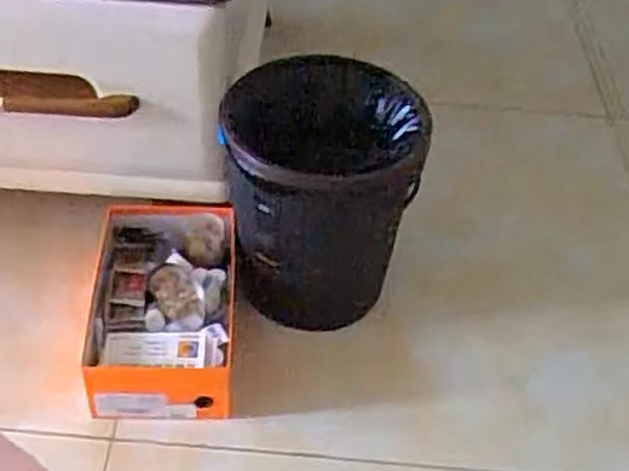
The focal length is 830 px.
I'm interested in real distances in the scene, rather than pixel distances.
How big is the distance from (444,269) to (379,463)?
1.413ft

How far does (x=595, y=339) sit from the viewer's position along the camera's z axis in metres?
1.224

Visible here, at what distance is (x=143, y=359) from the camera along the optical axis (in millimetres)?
1022

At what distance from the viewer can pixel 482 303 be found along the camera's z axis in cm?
130.7

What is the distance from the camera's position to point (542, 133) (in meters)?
1.550

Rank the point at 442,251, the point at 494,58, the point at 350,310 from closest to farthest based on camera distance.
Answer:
the point at 350,310, the point at 442,251, the point at 494,58

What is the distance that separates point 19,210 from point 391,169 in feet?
1.781

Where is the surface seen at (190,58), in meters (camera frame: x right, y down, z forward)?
(-0.154, -0.220, 1.025)

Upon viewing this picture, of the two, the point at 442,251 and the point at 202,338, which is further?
the point at 442,251

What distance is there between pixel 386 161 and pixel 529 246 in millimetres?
473

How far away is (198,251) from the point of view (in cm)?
117.5

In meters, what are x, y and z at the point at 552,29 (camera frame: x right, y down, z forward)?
(0.462, -0.401, 1.629)

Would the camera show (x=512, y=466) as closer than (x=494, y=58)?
Yes

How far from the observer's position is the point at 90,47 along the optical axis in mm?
1016

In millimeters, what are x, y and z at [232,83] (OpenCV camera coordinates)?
(-104, -193, 1049)

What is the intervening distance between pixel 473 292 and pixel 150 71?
24.27 inches

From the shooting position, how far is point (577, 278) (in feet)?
4.385

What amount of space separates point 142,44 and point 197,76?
7.9 cm

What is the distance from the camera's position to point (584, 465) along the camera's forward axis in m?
1.037

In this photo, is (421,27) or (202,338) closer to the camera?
(202,338)

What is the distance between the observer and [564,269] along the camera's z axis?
1349 millimetres

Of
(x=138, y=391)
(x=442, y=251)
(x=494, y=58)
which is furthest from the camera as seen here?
(x=494, y=58)

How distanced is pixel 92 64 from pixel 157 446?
0.485m
